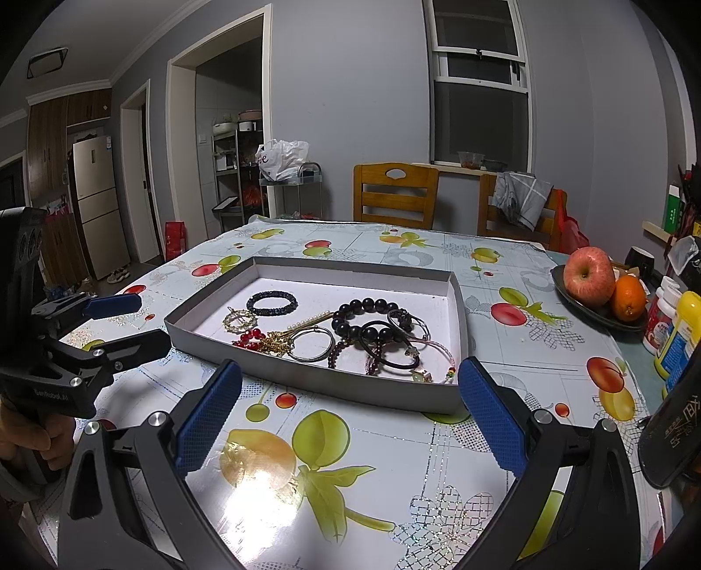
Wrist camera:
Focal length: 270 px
How much more distant than the fruit plate @ (570, 298) is the point at (446, 124), in m?

0.849 metres

Depth check: is the point at (452, 482) in front of the glossy tablecloth @ (307, 461) from the camera's point of view? Return a boolean.

true

How far is the fruit plate @ (570, 298) away from the glossy tablecloth @ (307, 461), in m?

0.373 metres

Camera-to-point at (395, 390) range, in m?

0.179 metres

Q: distance between the point at (543, 163) and the point at (452, 482), in m?

1.423 metres

How far back from the lens is the point at (235, 103), in m?

2.222 metres

0.15 metres — is the point at (197, 429) closer than that to the camera? Return a boolean.

true

Need the farther of the point at (543, 163) and the point at (154, 387) from the camera.

the point at (543, 163)

